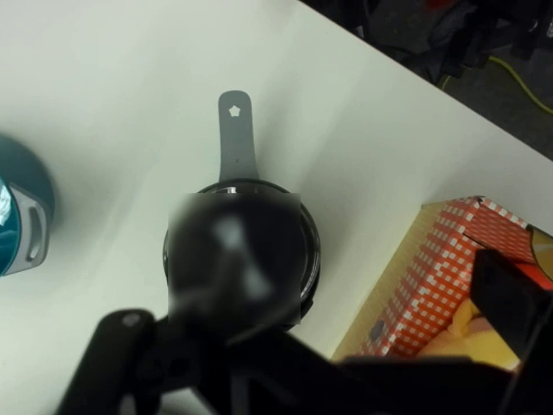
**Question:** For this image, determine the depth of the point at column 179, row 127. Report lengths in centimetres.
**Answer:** About 36.0 centimetres.

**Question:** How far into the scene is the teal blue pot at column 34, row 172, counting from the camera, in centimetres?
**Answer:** About 33.2 centimetres.

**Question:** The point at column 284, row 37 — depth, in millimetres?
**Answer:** About 355 millimetres.

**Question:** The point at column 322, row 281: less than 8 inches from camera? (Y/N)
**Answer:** N.

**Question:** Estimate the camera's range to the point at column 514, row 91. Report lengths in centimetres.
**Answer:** About 126.6 centimetres.

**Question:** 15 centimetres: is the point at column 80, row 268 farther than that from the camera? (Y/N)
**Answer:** Y.

